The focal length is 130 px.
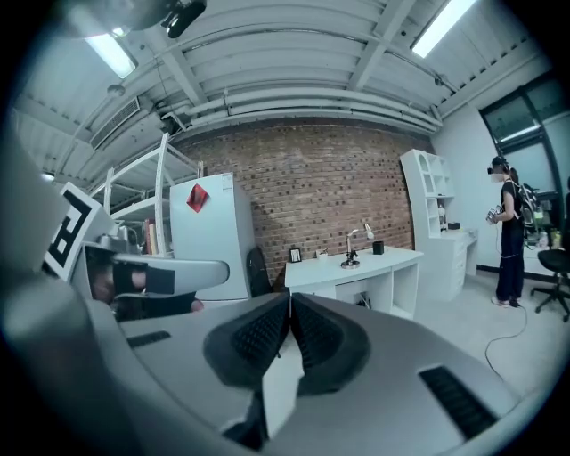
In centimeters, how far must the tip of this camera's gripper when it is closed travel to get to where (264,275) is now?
122.1

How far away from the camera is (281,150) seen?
1.457 meters

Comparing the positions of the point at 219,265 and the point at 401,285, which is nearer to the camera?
the point at 219,265

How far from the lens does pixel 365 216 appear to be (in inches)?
58.45

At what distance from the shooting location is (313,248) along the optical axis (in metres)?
1.450

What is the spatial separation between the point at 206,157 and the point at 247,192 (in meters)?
0.755

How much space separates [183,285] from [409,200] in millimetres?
2344

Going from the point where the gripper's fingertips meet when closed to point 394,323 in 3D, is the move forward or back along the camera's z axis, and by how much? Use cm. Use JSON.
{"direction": "back", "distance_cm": 5.9}

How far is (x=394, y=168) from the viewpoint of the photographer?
4.985 feet

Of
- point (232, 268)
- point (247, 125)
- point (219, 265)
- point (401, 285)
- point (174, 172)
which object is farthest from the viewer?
point (247, 125)

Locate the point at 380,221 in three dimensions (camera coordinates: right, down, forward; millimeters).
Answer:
(1153, -71, 1493)

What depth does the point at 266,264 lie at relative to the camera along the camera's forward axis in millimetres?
1427

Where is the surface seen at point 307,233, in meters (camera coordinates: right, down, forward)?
(0.208, 0.074, 1.451)

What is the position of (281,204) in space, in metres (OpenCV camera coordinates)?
(-0.073, -0.246, 1.445)

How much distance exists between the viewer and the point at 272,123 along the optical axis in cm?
146.2

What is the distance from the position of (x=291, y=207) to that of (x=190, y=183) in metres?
0.979

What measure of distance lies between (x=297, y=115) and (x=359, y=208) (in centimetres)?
144.6

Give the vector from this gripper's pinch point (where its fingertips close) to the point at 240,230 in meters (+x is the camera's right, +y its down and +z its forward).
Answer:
(-0.318, -0.031, 0.780)

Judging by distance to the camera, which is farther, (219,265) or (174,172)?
(174,172)

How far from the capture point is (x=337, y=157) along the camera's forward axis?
1.484m

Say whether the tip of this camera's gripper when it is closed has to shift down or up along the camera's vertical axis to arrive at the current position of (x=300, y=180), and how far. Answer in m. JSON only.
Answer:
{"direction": "up", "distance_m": 0.577}

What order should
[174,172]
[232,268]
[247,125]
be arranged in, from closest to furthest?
[232,268]
[174,172]
[247,125]

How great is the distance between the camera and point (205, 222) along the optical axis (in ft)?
2.602

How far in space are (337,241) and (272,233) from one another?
0.733m

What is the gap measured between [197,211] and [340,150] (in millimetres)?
1675

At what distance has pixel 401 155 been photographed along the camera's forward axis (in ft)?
5.030

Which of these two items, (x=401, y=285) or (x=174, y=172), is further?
(x=174, y=172)
